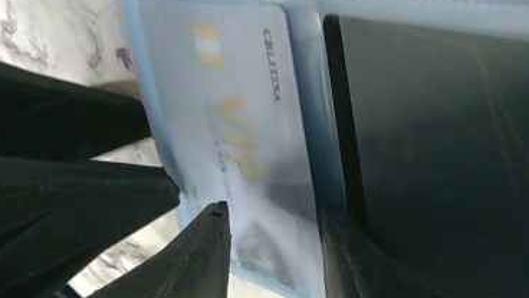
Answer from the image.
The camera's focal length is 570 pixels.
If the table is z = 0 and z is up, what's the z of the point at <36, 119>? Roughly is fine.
Roughly 4 centimeters.
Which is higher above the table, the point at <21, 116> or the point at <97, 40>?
The point at <21, 116>.
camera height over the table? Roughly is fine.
Roughly 10 centimeters.
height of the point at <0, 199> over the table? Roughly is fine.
Roughly 7 centimeters.
